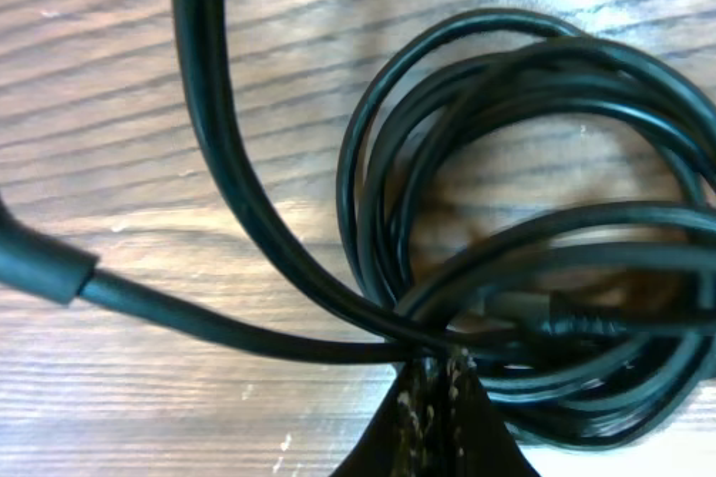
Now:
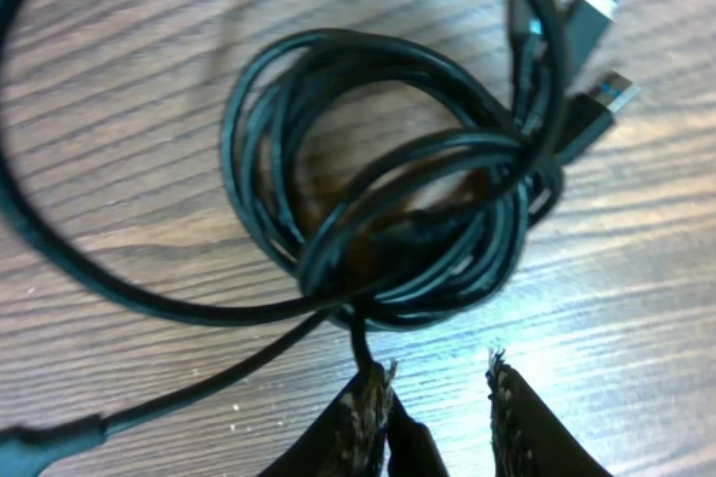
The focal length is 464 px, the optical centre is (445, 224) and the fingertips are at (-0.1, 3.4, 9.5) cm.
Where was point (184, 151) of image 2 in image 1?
[282, 122]
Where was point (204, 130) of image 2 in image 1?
[313, 98]
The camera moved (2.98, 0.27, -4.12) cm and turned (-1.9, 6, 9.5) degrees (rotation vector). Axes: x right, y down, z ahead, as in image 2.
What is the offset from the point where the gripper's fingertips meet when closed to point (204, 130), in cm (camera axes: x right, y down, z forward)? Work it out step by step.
In image 1: (313, 98)
Lens distortion: small
Corrected for the turn = (313, 98) rotated by (1.9, -6, -9.5) degrees = (236, 105)
Disparity in x = 236 - 204 = 32 px
Pixels from centre = 236 - 445 = -209 px
Depth = (focal length × move right - pixels from centre × move ahead) / disparity = (464 × 2.98 - (-209) × (-4.12)) / 32 = (1382.72 - 861.08) / 32 = 521.64 / 32 = 16.3 cm
Right of the camera = (x - centre x) × depth / focal length = (204 - 445) × 16.3 / 464 = -8.5 cm
Down from the camera = (y - centre y) × depth / focal length = (130 - 224) × 16.3 / 464 = -3.3 cm
Offset = (right, down, depth) - fingertips = (-8.5, -3.3, 16.3) - (-0.1, 3.4, 9.5) = (-8.4, -6.7, 6.8) cm
If I closed now, would that point be between the fingertips? no
